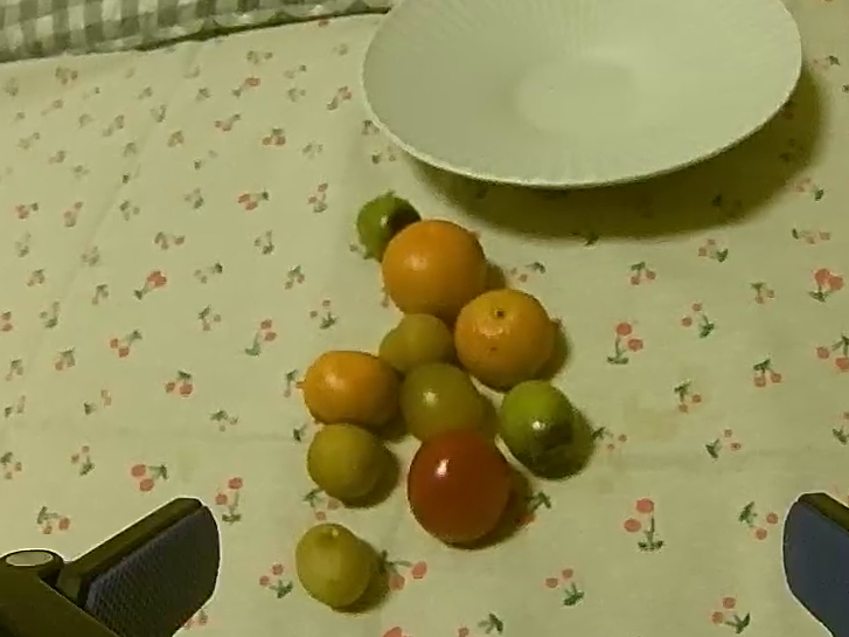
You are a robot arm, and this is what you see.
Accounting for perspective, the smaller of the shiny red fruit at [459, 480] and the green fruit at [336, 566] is the green fruit.
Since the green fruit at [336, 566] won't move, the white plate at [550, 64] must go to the left in the image to meet it.
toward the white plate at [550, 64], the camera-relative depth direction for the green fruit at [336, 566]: farther
